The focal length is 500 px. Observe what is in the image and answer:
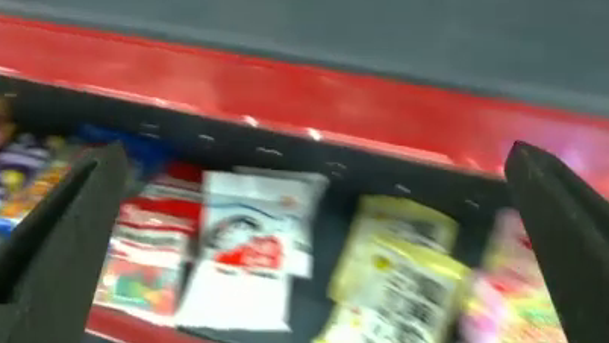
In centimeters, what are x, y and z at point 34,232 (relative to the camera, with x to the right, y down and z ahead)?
(-5.0, 1.1, 8.9)

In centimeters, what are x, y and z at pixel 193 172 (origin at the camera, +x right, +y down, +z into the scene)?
(-17.6, 0.2, 78.4)

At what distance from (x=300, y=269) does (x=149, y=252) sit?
19.6 centimetres

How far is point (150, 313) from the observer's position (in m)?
0.604

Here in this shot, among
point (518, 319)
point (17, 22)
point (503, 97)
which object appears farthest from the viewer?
point (518, 319)

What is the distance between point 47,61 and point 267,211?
15.86 inches

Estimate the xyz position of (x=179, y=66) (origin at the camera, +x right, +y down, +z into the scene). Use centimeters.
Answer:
(-7.2, -6.0, 28.5)

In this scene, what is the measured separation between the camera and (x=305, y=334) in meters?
0.595

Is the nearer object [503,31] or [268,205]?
[503,31]

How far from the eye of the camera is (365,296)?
0.612 m

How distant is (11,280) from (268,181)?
0.617 m

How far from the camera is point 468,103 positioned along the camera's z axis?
25.8 cm

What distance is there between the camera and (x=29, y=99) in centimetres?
84.1

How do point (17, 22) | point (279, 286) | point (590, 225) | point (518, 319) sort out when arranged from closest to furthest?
point (590, 225)
point (17, 22)
point (518, 319)
point (279, 286)

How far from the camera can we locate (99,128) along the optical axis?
2.674ft

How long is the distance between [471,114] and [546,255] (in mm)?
156

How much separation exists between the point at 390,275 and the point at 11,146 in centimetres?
65.4

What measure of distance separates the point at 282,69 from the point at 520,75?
0.124m

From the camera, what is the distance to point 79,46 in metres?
0.299

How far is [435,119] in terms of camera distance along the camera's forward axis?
0.864 ft

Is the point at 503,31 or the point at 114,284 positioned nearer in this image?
the point at 503,31

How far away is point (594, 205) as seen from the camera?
0.105 meters

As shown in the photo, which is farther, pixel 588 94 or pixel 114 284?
pixel 114 284
